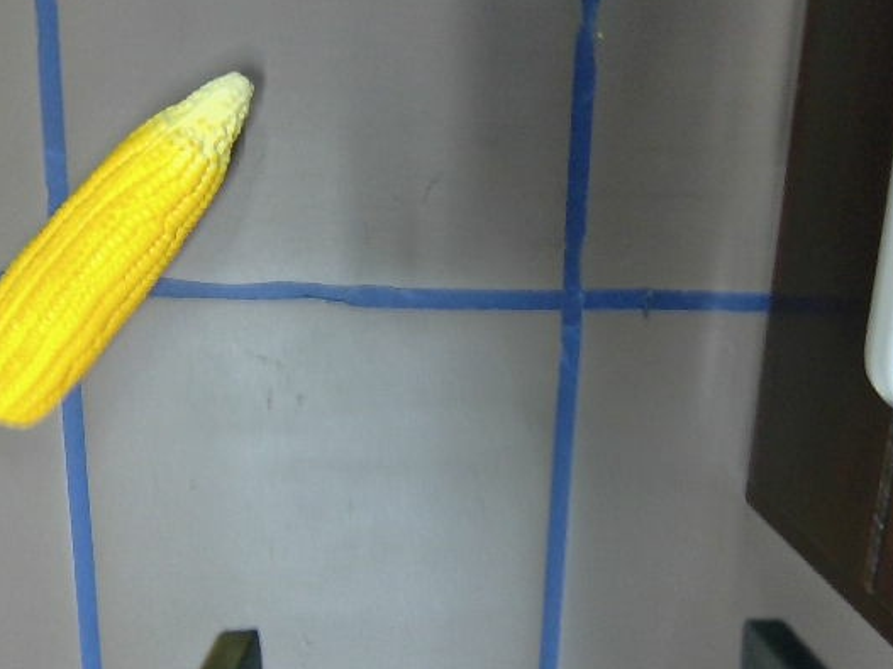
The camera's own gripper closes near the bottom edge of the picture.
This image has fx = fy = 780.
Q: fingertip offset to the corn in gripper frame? left 7 inches, up 3 inches, forward 7 inches
